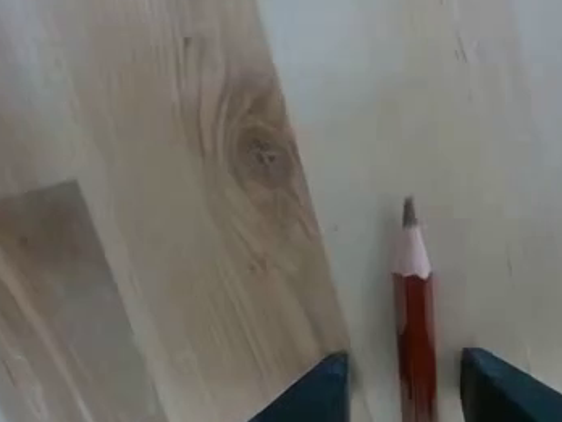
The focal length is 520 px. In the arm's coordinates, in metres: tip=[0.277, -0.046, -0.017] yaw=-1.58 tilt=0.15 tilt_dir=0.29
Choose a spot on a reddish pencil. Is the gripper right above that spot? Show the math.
Reddish pencil: pixel (412, 274)
Going straight down, the gripper lands at: (403, 373)
Gap right in the picture ≈ 0.002 m
Gap up in the picture ≈ 0.022 m
Picture right, in the arm's axes = (cos(yaw), sin(yaw)) = (cos(-1.58), sin(-1.58)) = (-0.009, -1.000)
Picture up, in the arm's axes = (-sin(yaw), cos(yaw)) = (1.000, -0.009)
Move = gap right × picture right + gap up × picture up = 0.002 × (-0.009, -1.000) + 0.022 × (1.000, -0.009) = (0.022, -0.002) m
Goal = tip + move = (0.277, -0.046) + (0.022, -0.002) = (0.299, -0.048) m
Length of the move = √(0.022² + (-0.002)²) = 0.022 m
Lined up (within 0.02 m)? 0.022 ≥ 0.02, so no
